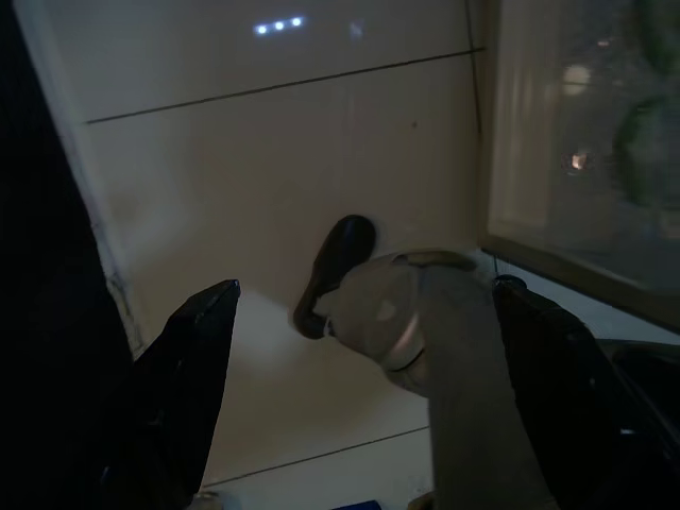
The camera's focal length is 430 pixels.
Tell me the distance from the viewpoint to the spot at (463, 44). Give it in meters.
Answer: 0.583 metres.
distance from camera to the spot at (491, 222) in meters?
Answer: The depth is 0.590 metres.
So how far away from us is the spot at (206, 330) in this picture in meters?
Answer: 0.085 metres from the camera.
